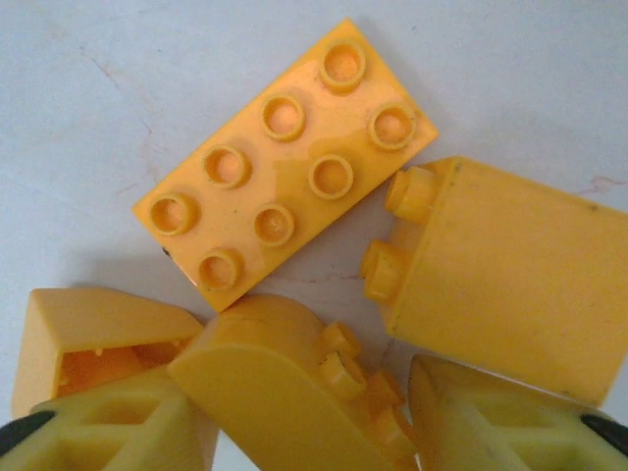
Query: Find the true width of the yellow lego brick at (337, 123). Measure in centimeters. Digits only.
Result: 3.1
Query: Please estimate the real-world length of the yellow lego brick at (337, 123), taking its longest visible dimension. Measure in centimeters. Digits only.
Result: 6.3
